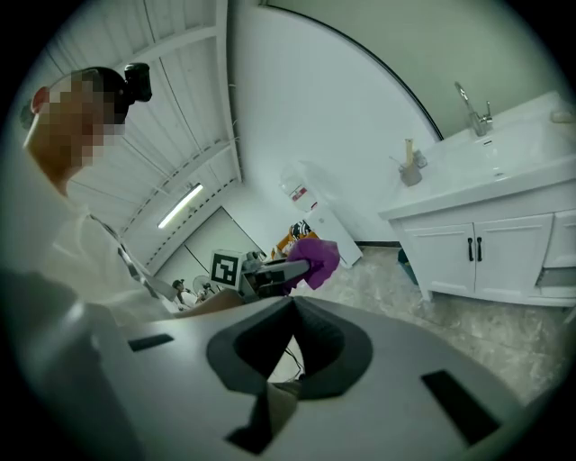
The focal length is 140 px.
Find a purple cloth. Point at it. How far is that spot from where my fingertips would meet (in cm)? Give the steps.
Where the fingertips would meet: at (283, 294), depth: about 10.7 cm
Purple cloth: at (322, 255), depth: about 24.9 cm
Forward = object depth - fingertip depth = 24.9 - 10.7 = 14.2 cm
Right of the fingertips: about 6.4 cm
Down from the fingertips: about -0.6 cm
Total distance = sqrt(forward^2 + right^2 + down^2) = sqrt(14.2^2 + 6.4^2 + (-0.6)^2) = 15.6 cm
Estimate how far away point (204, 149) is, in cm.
211.1
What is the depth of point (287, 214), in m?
3.32
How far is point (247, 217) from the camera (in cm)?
404.5
